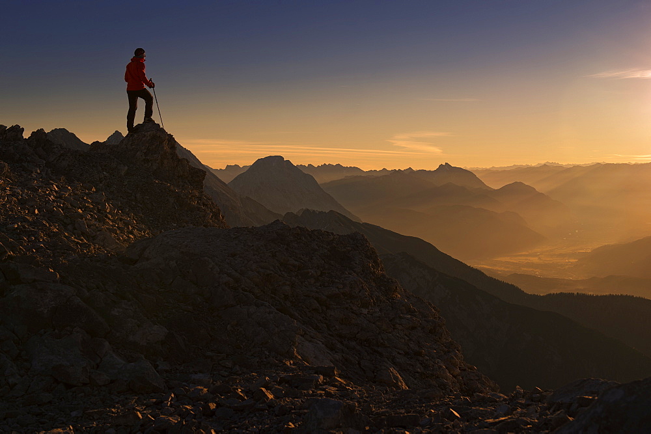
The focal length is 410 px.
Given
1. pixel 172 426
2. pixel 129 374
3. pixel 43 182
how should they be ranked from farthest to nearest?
pixel 43 182 → pixel 129 374 → pixel 172 426

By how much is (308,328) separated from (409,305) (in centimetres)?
658

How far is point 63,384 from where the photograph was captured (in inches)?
359

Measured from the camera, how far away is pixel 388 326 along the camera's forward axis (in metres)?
17.0

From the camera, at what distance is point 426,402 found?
409 inches

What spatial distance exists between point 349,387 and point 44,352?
7.63m

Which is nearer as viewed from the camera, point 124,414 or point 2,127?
point 124,414

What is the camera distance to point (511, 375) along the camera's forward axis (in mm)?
79500

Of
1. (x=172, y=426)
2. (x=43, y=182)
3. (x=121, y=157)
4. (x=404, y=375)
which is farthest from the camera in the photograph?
(x=121, y=157)

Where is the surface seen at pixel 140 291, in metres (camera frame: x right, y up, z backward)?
(-5.99, -2.40, -13.26)

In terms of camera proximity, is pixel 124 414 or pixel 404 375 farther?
pixel 404 375

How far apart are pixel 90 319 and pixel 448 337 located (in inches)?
617

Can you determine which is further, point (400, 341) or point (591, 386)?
point (400, 341)

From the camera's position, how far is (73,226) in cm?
1572

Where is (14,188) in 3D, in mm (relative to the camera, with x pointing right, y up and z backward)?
(-12214, 1125, -16109)

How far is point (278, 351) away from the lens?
1247 centimetres

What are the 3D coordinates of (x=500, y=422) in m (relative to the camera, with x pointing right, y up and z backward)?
(3.19, -3.75, -7.48)

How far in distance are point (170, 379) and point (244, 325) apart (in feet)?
10.5

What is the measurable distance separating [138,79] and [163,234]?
10329mm

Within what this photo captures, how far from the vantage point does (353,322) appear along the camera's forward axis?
640 inches

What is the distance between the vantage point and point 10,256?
1203cm

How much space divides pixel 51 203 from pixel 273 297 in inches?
378

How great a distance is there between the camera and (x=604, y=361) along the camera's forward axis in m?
78.9
